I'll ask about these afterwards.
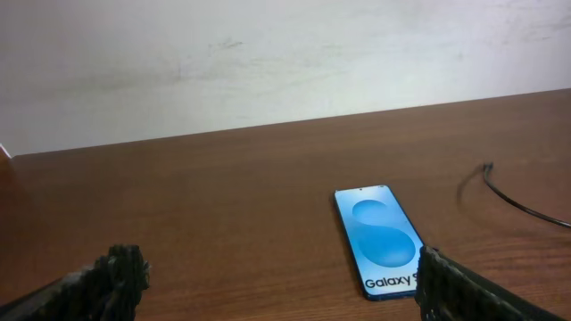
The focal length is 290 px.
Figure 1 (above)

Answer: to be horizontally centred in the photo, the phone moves left.
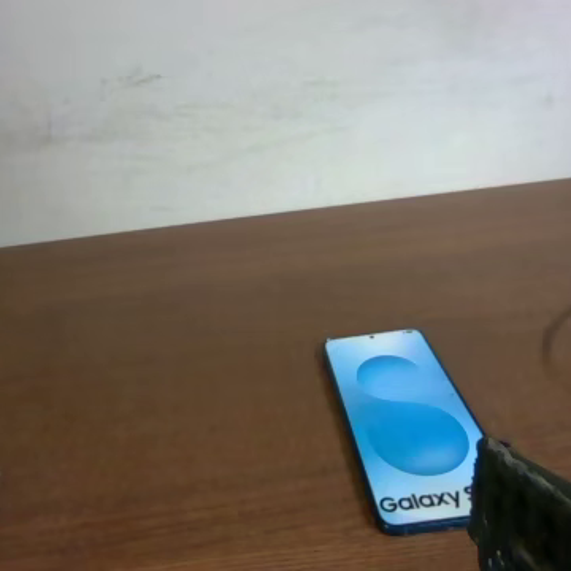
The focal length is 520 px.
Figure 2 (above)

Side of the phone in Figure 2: right.
